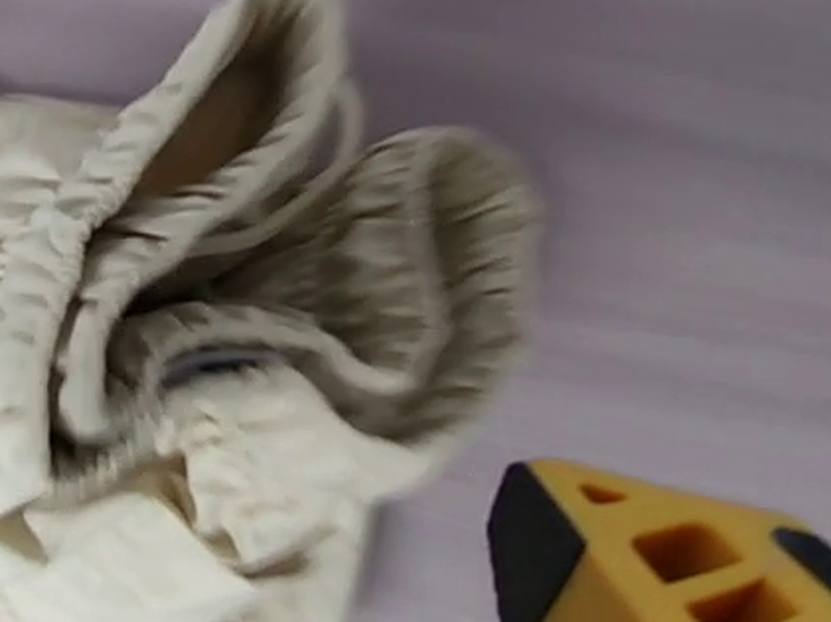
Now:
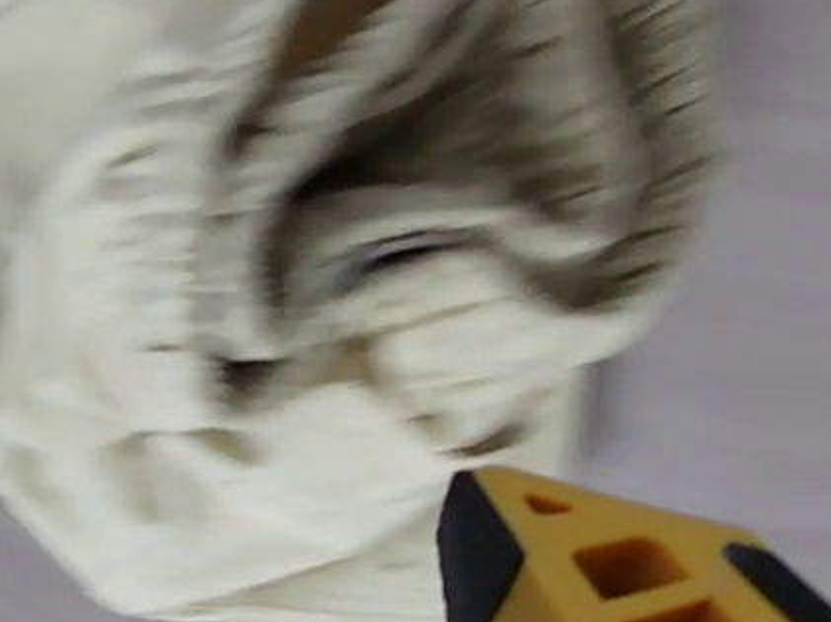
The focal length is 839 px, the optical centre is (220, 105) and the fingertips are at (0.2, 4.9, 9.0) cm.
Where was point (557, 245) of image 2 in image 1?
[377, 378]
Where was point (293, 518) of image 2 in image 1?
[74, 621]
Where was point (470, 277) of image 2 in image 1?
[292, 395]
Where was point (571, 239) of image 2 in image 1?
[389, 376]
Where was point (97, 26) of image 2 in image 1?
out of view
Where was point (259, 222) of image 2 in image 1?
[110, 313]
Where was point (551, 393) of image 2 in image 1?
[334, 533]
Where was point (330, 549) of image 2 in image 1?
out of view
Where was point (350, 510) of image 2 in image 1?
[132, 620]
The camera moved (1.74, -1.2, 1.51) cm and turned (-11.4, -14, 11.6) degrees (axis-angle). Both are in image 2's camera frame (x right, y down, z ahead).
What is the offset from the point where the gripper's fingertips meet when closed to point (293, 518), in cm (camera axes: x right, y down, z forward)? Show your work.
Match in image 1: (74, 621)
Lens distortion: too large to triangulate
Depth by eye ~ 22.1 cm
Right of the camera ~ 2.1 cm
Down from the camera ~ 12.0 cm
From the fingertips = (right, down, depth) - fingertips = (2.1, 12.0, 22.1) - (0.2, 4.9, 9.0) = (1.9, 7.1, 13.1) cm
Is that point where the fingertips would close? no
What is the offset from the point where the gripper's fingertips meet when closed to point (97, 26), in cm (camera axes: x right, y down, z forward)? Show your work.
Match in image 1: out of view, so can't triangulate
Depth by eye ~ 33.7 cm
Right of the camera = (x - centre x) * depth / focal length = (97 - 220) * 33.7 / 839 = -4.9 cm
Down from the camera = (y - centre y) * depth / focal length = (26 - 105) * 33.7 / 839 = -3.2 cm
From the fingertips = (right, down, depth) - fingertips = (-4.9, -3.2, 33.7) - (0.2, 4.9, 9.0) = (-5.1, -8.1, 24.7) cm
Is that point where the fingertips would close? no
